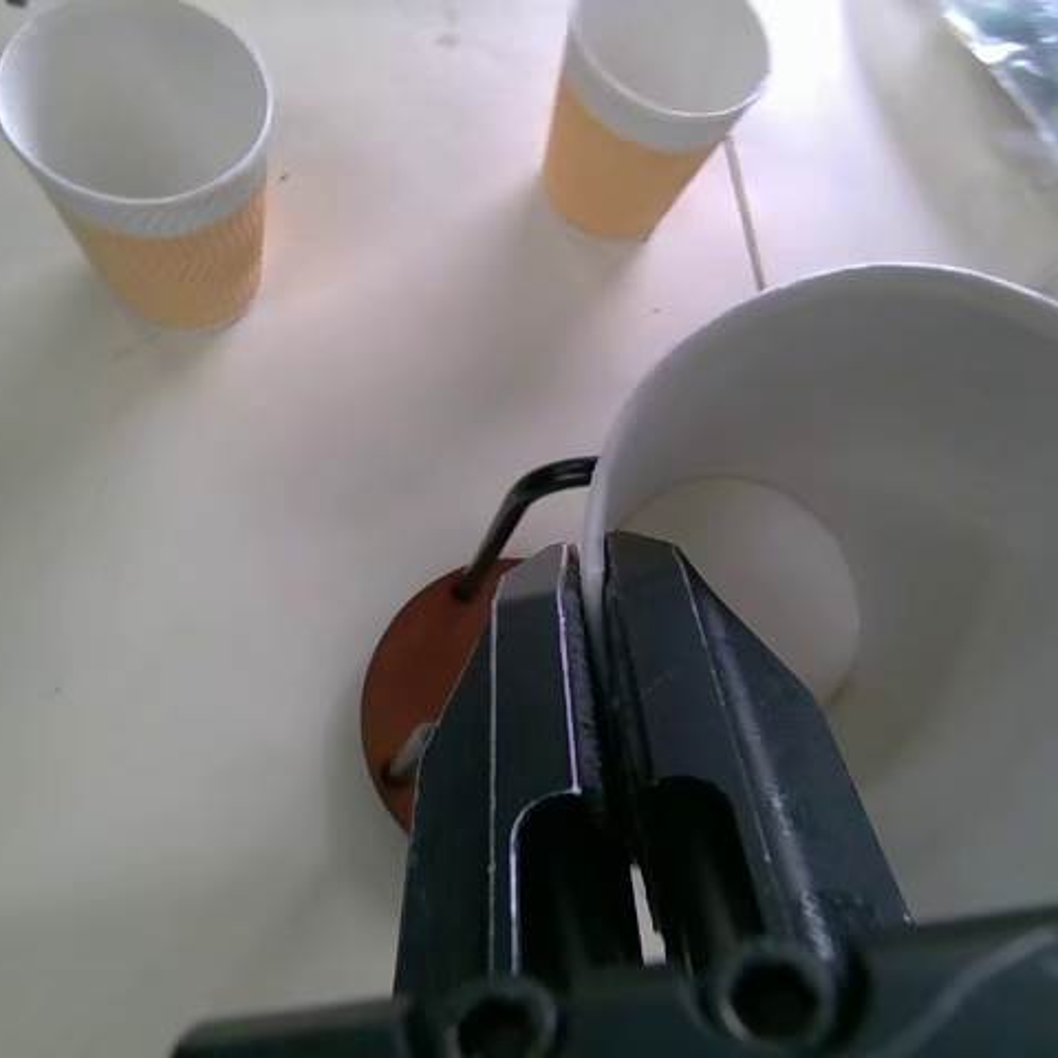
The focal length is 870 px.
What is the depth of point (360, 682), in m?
0.271
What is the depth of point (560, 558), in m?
0.087
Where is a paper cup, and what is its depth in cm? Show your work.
Pixel: (622, 122)
Edges: (556, 97), (730, 128)
Span in pixels = √((730 - 556)² + (128 - 97)²) = 177 px
True span ≈ 6.2 cm
Depth = focal length · true span / span in pixels = 870 · 6.2 / 177 = 30.5 cm
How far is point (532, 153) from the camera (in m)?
0.362
